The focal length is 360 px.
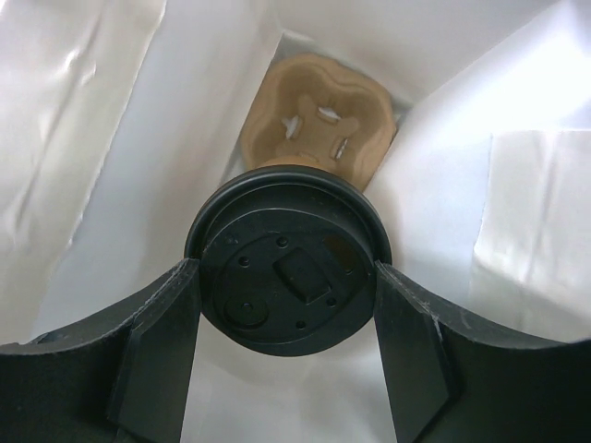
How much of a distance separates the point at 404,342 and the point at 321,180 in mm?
65

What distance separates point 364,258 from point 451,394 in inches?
2.59

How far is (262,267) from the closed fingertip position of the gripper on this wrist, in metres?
0.012

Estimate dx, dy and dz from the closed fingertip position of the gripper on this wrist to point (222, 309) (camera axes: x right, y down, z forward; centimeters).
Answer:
(-2.7, 1.7, 0.0)

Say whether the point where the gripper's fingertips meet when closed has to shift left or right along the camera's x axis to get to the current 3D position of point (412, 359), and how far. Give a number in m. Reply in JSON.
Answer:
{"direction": "right", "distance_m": 0.035}

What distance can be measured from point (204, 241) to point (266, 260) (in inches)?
1.02

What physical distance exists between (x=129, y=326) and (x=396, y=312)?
0.252 ft

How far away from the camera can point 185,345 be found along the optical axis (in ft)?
0.392

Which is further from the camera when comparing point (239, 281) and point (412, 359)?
point (239, 281)

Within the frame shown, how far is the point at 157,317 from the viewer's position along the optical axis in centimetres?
9.5

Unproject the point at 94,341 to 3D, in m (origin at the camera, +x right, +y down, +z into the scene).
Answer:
(-0.038, 0.022, 0.067)

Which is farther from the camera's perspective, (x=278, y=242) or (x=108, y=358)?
(x=278, y=242)

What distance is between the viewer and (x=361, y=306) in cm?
14.7

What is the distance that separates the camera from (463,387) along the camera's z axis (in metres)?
0.070

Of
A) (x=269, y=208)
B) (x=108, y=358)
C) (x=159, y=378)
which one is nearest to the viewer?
(x=108, y=358)

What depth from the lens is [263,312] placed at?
0.494ft

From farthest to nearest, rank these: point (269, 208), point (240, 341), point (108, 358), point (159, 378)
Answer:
point (240, 341) > point (269, 208) > point (159, 378) > point (108, 358)

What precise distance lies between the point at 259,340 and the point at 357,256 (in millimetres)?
57

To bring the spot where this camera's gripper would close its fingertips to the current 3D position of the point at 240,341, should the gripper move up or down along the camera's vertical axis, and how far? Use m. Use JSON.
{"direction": "down", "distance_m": 0.033}

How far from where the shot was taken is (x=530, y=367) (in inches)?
1.99

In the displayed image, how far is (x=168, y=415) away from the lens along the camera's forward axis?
10.4cm

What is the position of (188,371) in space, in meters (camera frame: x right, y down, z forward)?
(-0.037, 0.051, 0.124)

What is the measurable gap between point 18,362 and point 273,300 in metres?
0.105

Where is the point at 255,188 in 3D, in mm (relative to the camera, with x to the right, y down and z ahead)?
(-16, -13, 140)

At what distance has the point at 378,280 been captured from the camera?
0.136m

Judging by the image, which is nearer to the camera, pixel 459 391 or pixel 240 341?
pixel 459 391

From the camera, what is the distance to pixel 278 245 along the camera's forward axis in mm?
138
